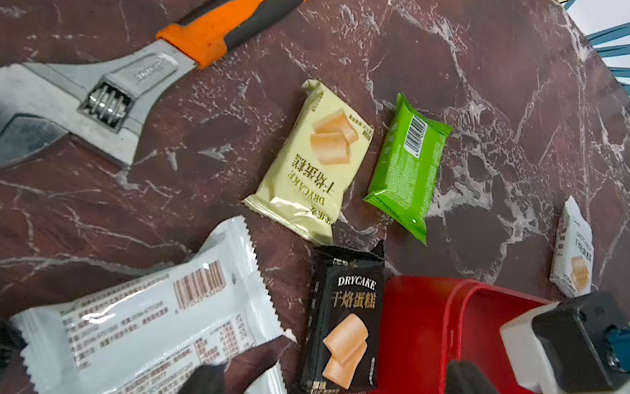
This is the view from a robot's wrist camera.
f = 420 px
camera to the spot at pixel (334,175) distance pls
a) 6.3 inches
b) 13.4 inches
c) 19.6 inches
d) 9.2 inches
d
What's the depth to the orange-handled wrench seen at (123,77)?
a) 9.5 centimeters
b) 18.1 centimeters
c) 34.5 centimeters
b
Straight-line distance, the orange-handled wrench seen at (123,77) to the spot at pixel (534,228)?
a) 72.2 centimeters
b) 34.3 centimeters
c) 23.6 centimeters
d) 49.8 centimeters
b
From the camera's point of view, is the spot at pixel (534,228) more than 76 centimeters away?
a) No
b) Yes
a
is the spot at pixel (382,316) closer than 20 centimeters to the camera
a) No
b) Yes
a
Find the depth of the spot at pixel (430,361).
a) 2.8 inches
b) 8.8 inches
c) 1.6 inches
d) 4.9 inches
b
